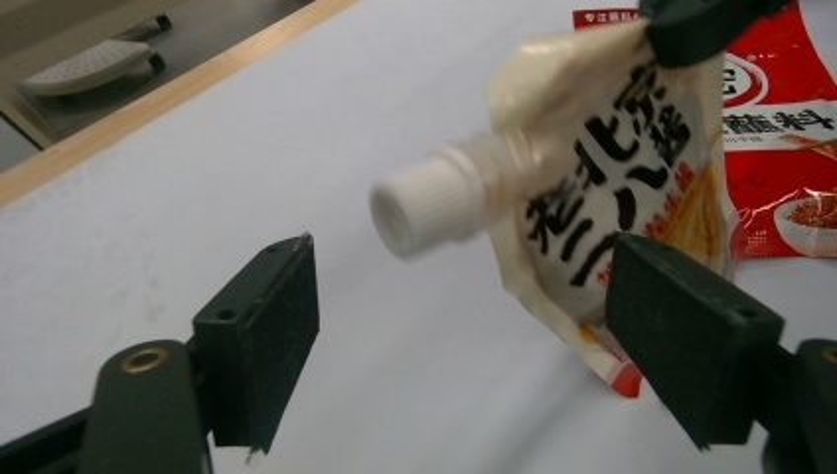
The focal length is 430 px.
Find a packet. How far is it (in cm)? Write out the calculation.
Location: (597, 162)
Endpoints: (511, 292), (654, 62)
Size in pixels = √((654 − 511)² + (292 − 62)²) = 271 px
True size ≈ 6.8 cm
Distance from the camera = focal length × true size / size in pixels = 430 × 6.8 / 271 = 10.8 cm
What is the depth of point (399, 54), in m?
0.37
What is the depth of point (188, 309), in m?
0.24
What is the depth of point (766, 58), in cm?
29.4
